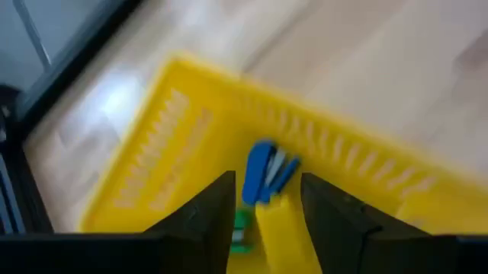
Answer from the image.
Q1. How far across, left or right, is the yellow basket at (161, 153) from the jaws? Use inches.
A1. 2.7 inches to the left

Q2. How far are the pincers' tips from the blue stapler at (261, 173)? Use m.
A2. ~0.036 metres

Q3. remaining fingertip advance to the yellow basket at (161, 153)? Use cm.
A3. ~5.6 centimetres

